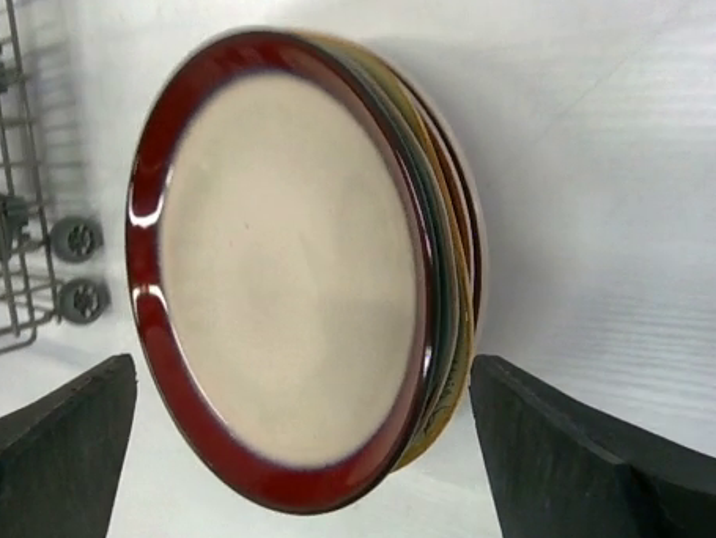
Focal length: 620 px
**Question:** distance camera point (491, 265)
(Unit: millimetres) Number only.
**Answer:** 277

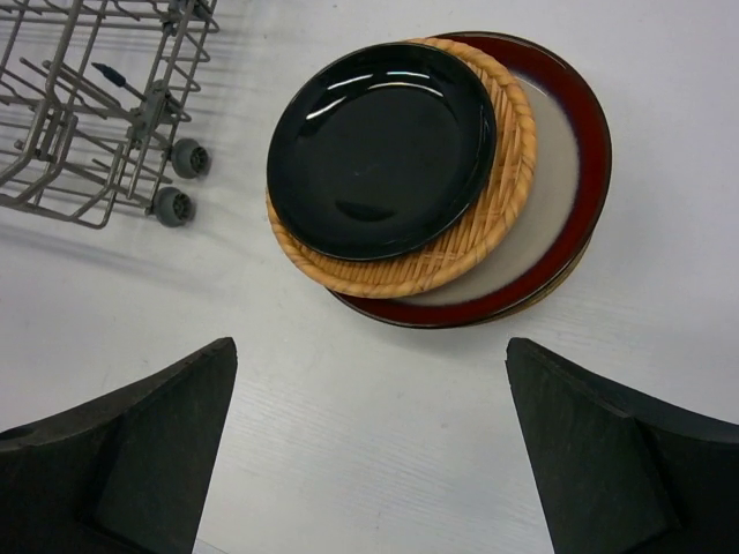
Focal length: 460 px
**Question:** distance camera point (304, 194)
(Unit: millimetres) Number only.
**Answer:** 300

